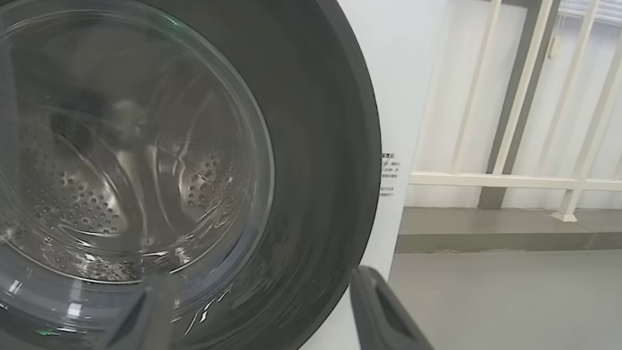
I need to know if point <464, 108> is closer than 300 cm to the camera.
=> yes
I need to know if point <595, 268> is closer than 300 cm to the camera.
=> yes
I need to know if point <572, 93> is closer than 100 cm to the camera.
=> no
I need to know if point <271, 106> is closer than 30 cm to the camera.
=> no
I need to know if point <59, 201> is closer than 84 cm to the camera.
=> yes
